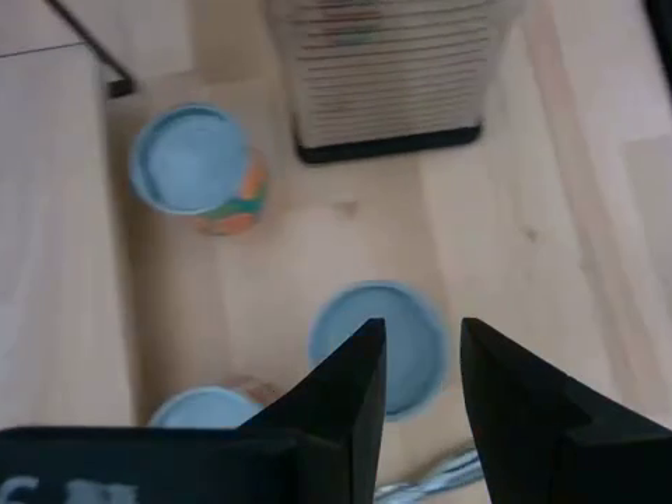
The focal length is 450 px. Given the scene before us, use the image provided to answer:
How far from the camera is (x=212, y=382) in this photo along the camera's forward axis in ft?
0.951

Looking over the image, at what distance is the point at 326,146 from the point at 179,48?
0.131m

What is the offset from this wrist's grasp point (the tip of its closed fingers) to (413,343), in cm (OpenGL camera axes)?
(1.6, -2.2, -10.0)

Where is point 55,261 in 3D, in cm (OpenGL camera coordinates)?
(-15.3, -0.5, -26.3)

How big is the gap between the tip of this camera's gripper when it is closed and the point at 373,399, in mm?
37

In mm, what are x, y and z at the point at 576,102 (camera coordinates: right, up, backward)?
(169, 105, -304)

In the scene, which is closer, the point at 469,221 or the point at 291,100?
the point at 291,100

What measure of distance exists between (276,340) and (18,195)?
0.546 feet

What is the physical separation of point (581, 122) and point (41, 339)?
35.9 centimetres

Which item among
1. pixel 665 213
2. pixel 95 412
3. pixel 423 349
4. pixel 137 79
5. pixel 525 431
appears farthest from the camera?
pixel 137 79

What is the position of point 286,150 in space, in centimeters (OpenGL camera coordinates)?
(-3.3, 6.9, -31.3)

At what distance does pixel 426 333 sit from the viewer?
0.207 m

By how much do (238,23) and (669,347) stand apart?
369 mm

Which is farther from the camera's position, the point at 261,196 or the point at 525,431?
the point at 261,196

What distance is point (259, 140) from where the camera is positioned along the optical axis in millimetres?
316

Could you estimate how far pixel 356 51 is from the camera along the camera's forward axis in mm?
216

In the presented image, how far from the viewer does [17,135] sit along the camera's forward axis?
0.907 ft

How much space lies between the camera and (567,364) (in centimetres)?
27.3

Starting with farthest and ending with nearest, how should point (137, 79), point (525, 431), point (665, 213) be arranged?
1. point (137, 79)
2. point (665, 213)
3. point (525, 431)

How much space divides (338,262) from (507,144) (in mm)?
141

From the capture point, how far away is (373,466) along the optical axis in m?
0.080

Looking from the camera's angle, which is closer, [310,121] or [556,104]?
[310,121]

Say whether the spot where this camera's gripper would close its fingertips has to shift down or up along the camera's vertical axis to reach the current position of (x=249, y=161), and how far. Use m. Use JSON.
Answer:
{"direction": "up", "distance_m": 0.071}

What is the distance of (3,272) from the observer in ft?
0.866

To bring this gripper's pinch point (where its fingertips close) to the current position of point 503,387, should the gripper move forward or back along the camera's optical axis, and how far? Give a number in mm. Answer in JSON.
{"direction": "back", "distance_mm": 34}

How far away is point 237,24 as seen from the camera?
33.4 centimetres

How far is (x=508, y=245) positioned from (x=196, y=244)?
20.5cm
